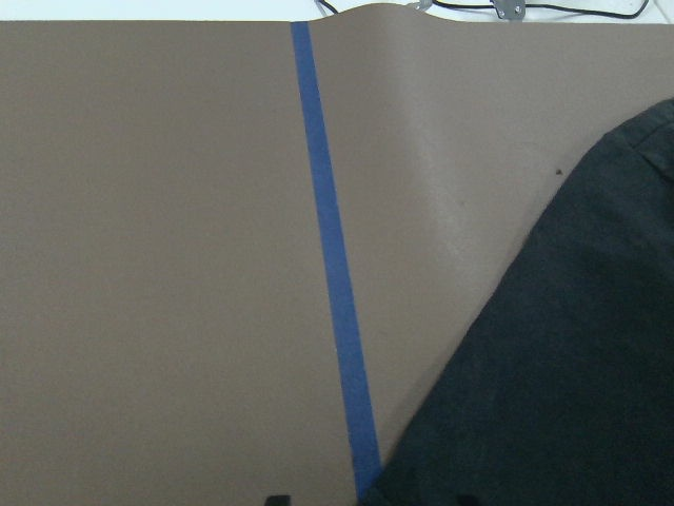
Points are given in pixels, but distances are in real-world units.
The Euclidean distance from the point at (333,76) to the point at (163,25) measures 10 cm.
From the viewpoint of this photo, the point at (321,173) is 23 cm away.
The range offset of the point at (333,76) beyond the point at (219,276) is 6 cm.
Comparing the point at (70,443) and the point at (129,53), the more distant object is the point at (129,53).
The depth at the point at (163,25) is 27 cm.
